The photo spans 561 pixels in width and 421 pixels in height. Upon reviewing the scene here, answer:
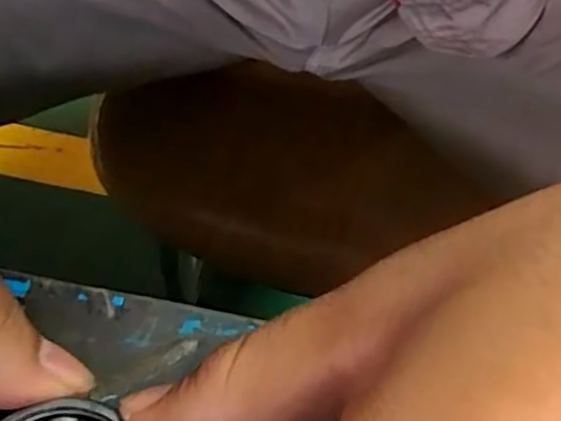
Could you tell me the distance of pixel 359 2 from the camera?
1.243 feet

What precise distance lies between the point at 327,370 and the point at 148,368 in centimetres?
5.7

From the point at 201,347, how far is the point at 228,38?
298mm

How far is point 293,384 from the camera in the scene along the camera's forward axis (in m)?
0.103

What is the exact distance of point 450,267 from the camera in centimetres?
9.2

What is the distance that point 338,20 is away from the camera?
15.32 inches

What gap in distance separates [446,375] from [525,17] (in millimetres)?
272

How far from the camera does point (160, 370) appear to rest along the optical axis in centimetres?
14.2

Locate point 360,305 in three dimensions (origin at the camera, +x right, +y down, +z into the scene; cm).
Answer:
(1.3, 1.5, 10.1)

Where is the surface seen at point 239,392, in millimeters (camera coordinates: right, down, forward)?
(-7, 31, 108)

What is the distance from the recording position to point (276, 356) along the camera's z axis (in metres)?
0.108

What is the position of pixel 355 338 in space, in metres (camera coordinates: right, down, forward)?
(0.011, 0.019, 0.097)

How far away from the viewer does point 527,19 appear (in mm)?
297

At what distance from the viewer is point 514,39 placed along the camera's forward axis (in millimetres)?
298

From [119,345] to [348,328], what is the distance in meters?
0.065

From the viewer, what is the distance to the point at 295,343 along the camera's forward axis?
0.349 ft

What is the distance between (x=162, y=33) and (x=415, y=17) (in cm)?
14.8
